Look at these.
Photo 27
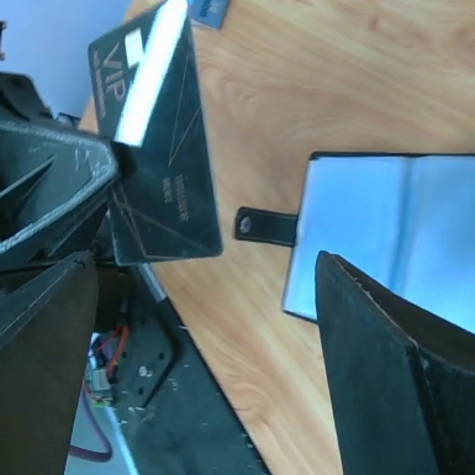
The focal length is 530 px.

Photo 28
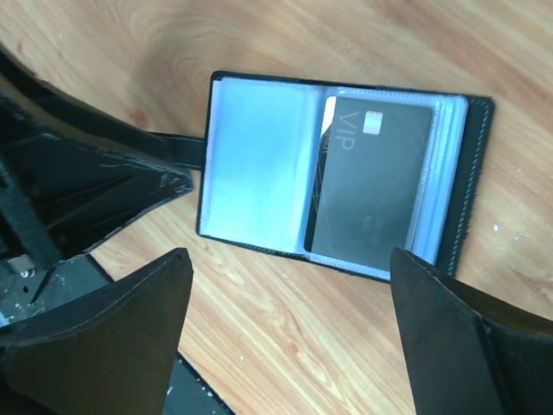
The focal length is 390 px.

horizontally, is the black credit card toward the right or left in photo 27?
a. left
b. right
a

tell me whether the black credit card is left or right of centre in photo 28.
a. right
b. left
a

